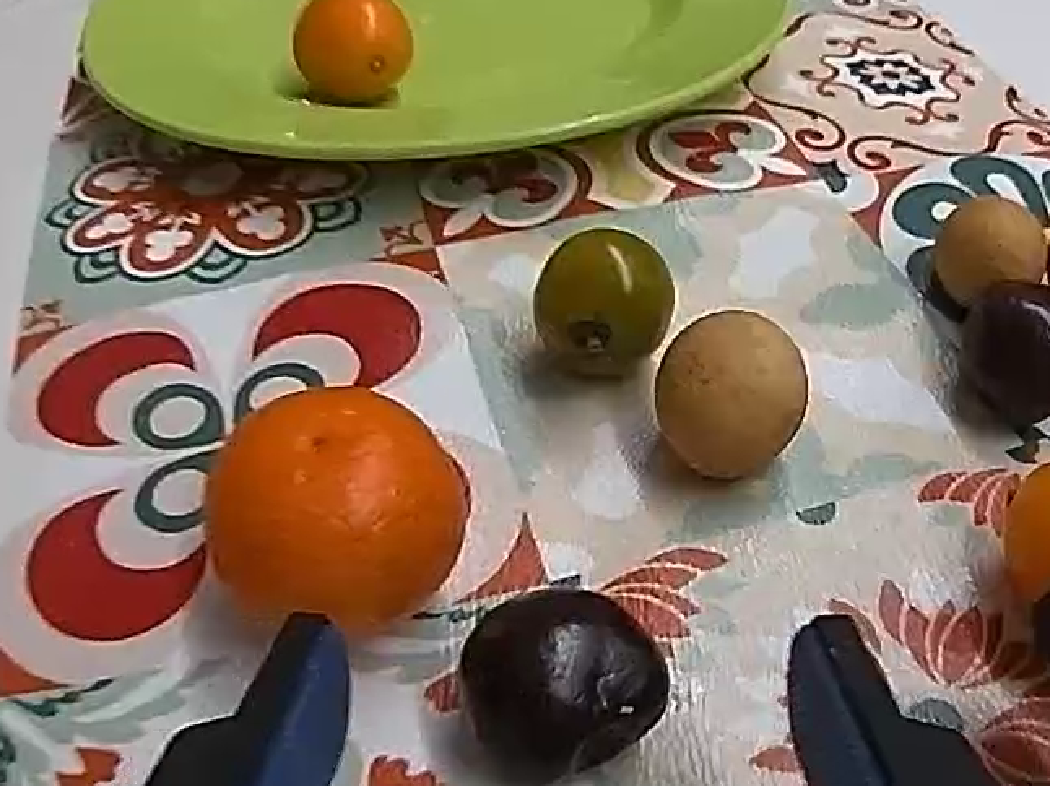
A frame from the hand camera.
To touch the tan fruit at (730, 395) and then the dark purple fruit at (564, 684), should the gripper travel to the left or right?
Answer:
left
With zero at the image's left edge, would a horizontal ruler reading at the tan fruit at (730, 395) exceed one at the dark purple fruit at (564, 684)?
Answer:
yes
